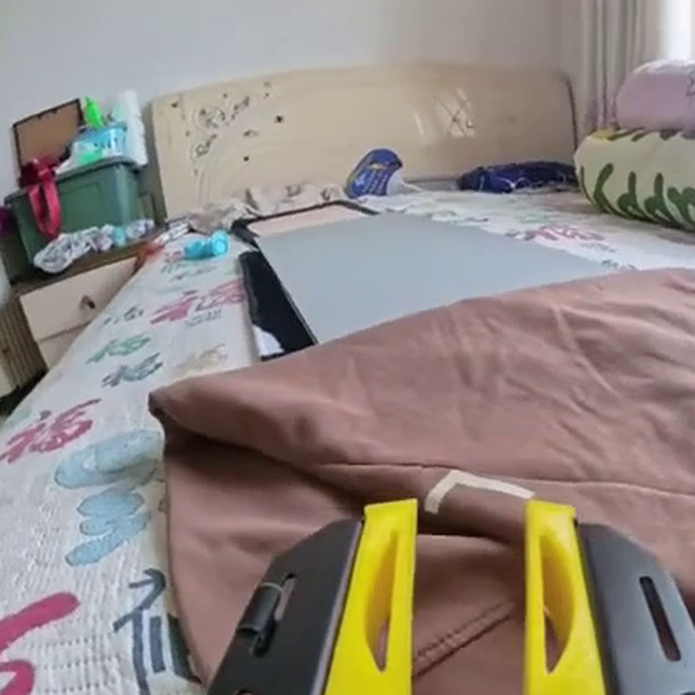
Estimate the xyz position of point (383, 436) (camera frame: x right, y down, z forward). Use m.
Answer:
(0.025, 0.061, 0.341)

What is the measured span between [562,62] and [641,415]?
3.142 metres

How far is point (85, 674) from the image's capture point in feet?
0.725

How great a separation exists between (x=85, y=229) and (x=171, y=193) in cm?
49.3

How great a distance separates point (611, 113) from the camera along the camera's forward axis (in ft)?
7.225

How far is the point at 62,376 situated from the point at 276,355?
0.435 m

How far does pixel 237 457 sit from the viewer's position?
39.4cm

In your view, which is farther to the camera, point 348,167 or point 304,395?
point 348,167

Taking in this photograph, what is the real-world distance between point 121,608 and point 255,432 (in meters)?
0.160

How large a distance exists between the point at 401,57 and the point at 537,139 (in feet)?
2.952

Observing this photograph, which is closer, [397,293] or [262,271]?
[397,293]

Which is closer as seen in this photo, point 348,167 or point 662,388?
point 662,388

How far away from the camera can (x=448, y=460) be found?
0.980 feet

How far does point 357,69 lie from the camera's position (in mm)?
2534

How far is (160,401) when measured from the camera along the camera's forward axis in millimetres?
429

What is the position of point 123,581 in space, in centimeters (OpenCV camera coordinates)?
(-15.8, 14.3, 29.3)

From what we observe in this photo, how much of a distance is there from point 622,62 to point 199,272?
2.170 metres

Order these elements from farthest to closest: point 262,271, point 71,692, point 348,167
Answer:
1. point 348,167
2. point 262,271
3. point 71,692

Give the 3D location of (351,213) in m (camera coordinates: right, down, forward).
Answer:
(0.004, -0.516, 1.921)

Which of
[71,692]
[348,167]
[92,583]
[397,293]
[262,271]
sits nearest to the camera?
[71,692]

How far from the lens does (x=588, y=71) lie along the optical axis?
234.0 centimetres

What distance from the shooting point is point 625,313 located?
0.461 metres

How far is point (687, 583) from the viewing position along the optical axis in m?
0.166
